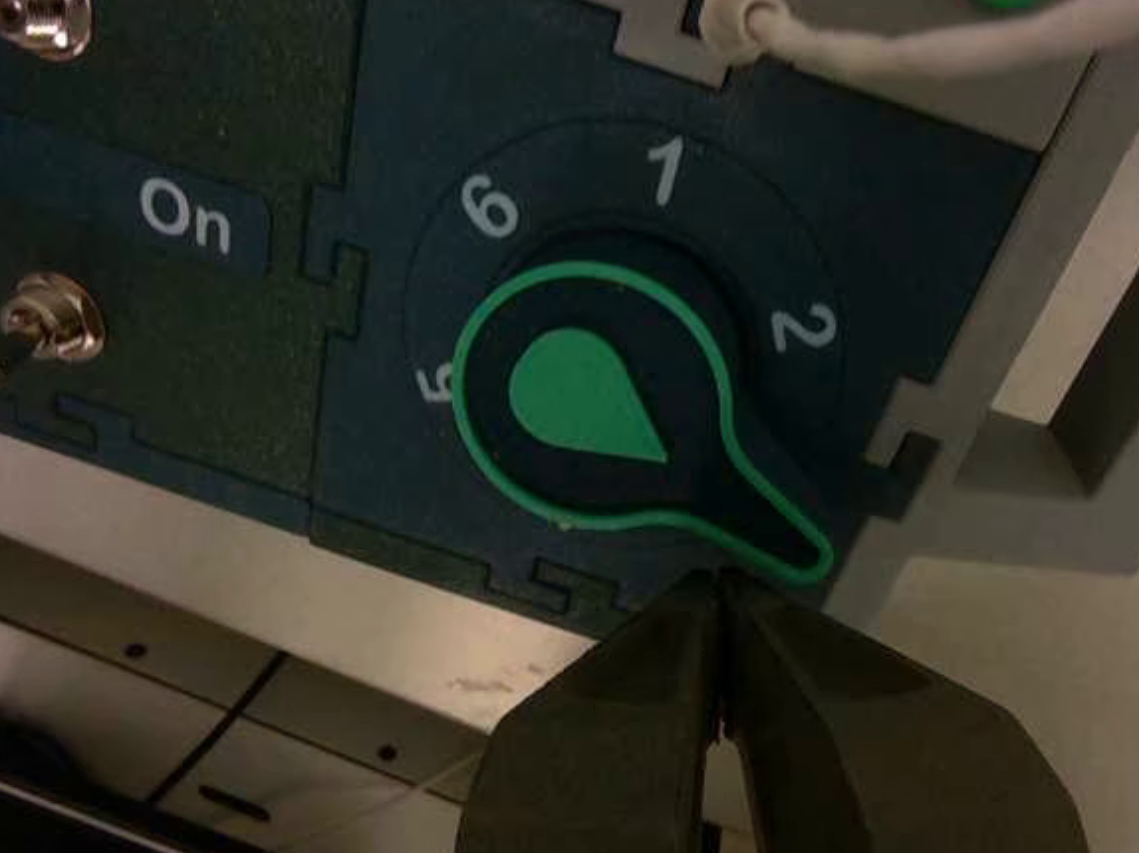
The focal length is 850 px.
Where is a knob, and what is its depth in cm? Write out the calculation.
Location: (598, 401)
Endpoints: (503, 494), (742, 387)
Span in the image = sqrt((742 - 503)^2 + (494 - 387)^2) = 262 px
Real span: about 4.0 cm
Depth = focal length * real span / span in the image = 850 * 4.0 / 262 = 13.0 cm
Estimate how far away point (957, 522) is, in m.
0.146
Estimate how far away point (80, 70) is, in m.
0.132
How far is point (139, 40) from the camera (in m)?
0.128
